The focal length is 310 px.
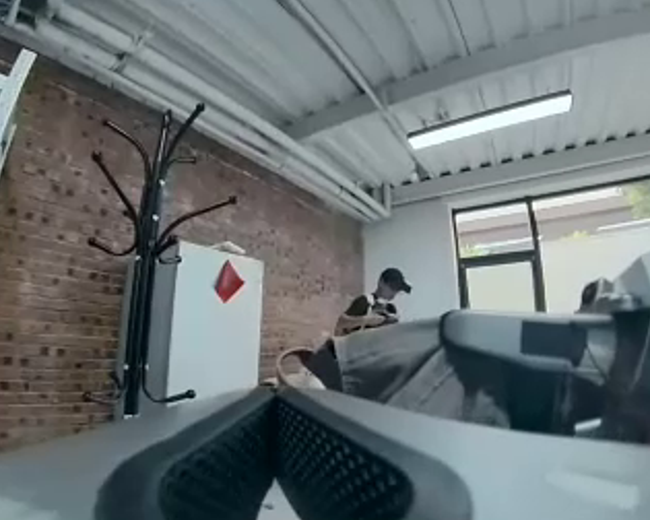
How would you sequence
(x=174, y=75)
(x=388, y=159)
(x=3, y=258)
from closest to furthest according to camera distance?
(x=3, y=258), (x=174, y=75), (x=388, y=159)

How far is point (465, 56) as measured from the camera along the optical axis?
1.802 metres

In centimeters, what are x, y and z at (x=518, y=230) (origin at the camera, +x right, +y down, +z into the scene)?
(222.7, -29.9, 344.3)

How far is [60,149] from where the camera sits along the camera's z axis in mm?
1161

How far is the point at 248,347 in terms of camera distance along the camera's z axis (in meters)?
1.437

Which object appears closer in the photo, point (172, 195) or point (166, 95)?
point (166, 95)

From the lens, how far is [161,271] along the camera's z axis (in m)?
1.212

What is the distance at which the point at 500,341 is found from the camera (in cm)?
18.5

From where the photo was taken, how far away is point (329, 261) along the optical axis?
10.986 feet

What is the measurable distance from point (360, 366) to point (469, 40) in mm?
2236

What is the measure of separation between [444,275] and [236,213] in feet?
8.354

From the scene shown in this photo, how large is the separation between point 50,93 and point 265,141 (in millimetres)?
1467

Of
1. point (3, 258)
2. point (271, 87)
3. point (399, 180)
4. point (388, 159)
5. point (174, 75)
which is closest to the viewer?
point (3, 258)

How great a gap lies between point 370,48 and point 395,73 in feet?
1.000

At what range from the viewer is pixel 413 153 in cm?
306.7

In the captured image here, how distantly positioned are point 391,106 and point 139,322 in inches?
83.08

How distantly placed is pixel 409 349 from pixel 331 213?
3359mm

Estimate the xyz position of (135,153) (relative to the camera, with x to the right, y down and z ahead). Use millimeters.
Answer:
(-1109, -629, 1547)

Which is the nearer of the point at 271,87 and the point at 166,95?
the point at 166,95

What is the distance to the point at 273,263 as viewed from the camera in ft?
8.389

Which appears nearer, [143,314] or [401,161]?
[143,314]

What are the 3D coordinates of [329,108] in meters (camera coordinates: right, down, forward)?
(0.068, -1.186, 2.307)

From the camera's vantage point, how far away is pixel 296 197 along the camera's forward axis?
2.955 metres
